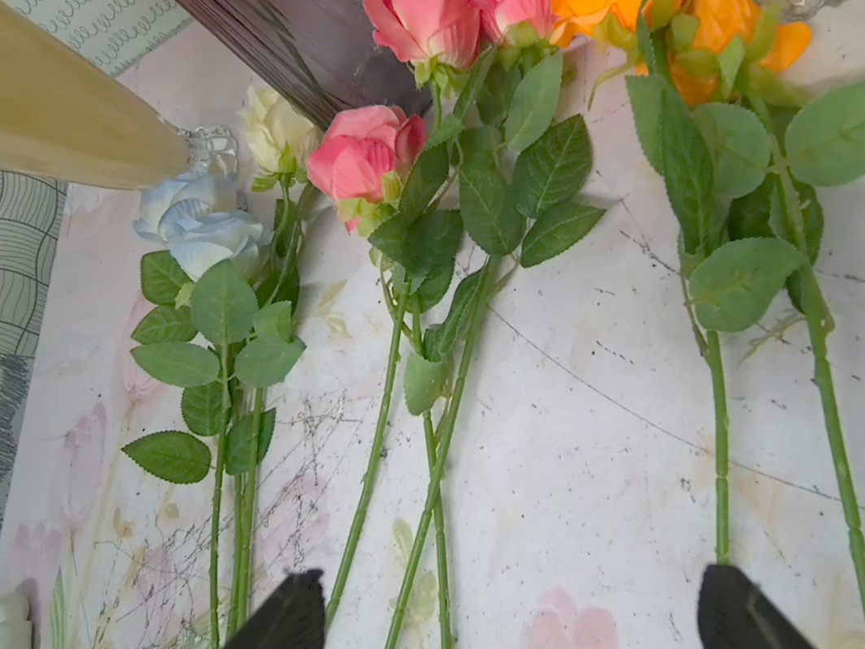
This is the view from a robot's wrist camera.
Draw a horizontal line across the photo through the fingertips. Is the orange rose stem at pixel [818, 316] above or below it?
The orange rose stem at pixel [818, 316] appears above the fingertips in the photo.
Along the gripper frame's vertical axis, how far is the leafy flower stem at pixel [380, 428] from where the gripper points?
Shift 13.0 cm down.
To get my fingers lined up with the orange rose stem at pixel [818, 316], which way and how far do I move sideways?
Roughly 11.5 cm to the right.
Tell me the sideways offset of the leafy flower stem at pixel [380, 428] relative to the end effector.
Close to 7.8 cm to the left.
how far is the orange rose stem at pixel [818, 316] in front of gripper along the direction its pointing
11.5 cm from the fingertips.
